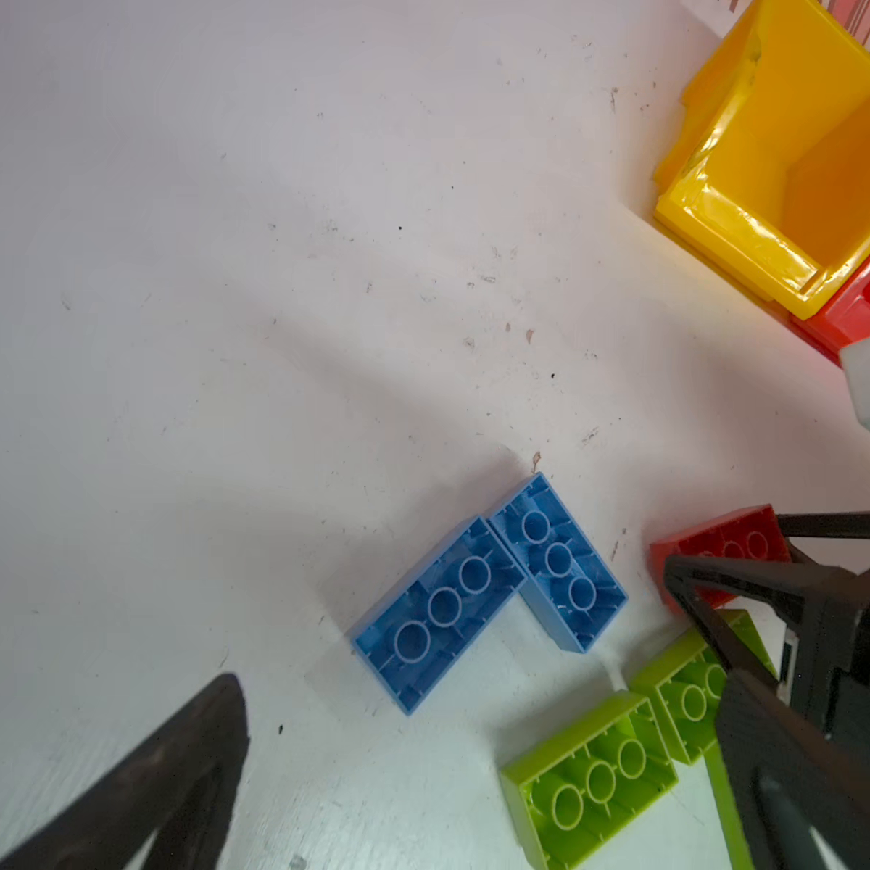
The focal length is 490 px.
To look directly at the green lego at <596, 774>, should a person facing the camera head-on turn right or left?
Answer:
left
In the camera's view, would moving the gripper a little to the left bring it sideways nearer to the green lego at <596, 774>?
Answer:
no
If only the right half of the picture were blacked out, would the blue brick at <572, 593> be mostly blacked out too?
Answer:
yes
